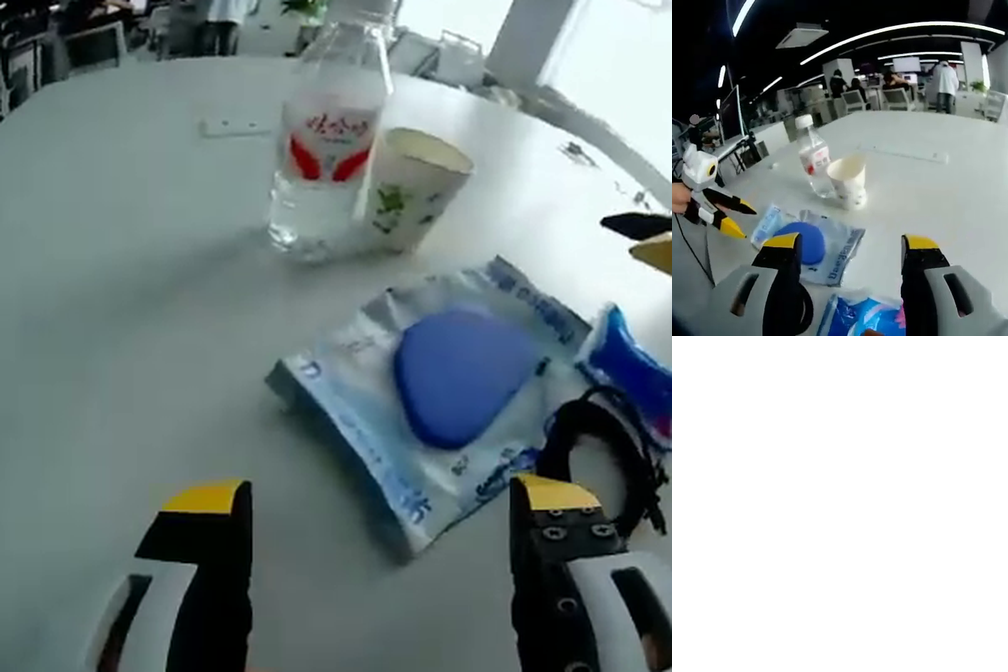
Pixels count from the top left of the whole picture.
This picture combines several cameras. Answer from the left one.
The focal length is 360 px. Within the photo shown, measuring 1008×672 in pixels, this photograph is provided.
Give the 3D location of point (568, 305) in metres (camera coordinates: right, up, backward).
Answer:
(0.219, 0.029, -0.282)

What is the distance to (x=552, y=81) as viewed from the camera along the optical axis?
175.7 centimetres

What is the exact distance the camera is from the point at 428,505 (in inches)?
5.66

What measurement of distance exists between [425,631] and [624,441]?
0.625ft

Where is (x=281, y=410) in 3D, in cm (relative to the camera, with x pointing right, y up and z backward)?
(-2.7, -3.6, -17.1)

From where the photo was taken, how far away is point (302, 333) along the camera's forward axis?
0.202 metres

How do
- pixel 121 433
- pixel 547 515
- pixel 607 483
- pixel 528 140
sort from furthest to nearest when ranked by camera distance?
pixel 528 140, pixel 607 483, pixel 121 433, pixel 547 515

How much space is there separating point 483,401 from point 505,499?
0.057m

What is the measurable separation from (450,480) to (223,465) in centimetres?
10.8

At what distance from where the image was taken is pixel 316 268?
23.7 centimetres

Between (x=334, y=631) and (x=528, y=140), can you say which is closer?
(x=334, y=631)

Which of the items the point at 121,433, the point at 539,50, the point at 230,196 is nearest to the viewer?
the point at 121,433

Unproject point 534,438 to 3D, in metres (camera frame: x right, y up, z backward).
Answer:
(0.117, -0.062, -0.182)

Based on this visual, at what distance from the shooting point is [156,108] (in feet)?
1.267

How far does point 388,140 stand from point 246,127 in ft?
0.753

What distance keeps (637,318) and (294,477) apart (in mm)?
417

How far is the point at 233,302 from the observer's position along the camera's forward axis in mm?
206

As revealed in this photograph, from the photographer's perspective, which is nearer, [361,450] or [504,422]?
[361,450]

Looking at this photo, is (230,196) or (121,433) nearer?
(121,433)

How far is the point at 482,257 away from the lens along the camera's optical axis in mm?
291

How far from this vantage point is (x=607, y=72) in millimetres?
1329

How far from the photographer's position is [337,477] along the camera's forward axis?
0.511ft

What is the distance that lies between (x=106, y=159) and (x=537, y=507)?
1.423 ft
